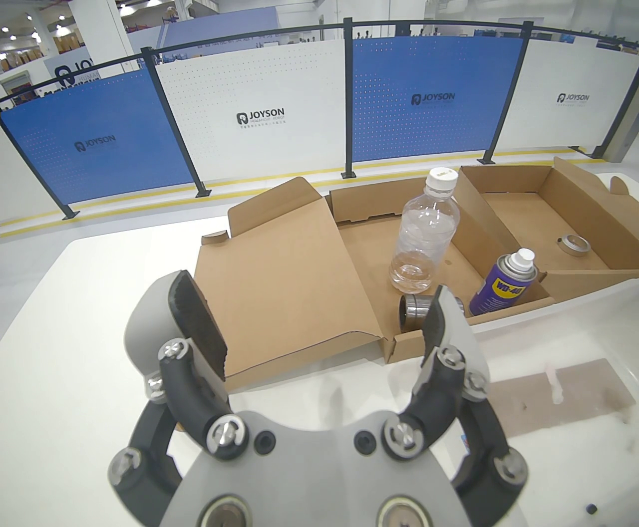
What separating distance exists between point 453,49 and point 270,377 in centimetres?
253.8

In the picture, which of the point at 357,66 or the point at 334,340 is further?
the point at 357,66

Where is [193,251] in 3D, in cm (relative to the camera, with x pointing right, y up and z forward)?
(-24.6, 4.4, 48.2)

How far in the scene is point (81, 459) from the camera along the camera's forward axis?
249 millimetres

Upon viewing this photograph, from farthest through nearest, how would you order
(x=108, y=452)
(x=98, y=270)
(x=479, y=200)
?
(x=98, y=270), (x=479, y=200), (x=108, y=452)

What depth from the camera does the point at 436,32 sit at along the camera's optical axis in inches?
66.12

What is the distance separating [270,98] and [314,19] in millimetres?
726

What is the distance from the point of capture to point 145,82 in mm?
1664

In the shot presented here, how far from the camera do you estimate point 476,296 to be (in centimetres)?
32.4

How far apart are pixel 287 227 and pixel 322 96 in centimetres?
195.8

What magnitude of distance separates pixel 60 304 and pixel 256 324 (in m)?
0.413

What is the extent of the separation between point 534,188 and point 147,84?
7.978ft

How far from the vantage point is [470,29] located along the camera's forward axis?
5.400 ft

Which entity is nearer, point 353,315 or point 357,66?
point 353,315

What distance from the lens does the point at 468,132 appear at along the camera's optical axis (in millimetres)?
2124

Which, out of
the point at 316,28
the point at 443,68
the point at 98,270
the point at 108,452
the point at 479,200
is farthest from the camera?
the point at 443,68

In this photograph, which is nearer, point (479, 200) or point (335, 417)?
point (335, 417)

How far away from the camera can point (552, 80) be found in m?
1.788

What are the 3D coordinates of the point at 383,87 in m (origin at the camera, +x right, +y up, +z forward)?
(0.556, 1.487, 1.848)

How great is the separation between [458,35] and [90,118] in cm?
293.1

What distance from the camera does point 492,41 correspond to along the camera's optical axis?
162.2 centimetres

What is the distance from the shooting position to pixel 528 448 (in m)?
0.225

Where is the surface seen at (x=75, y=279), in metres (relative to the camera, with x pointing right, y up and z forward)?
(-0.486, -0.014, 0.458)
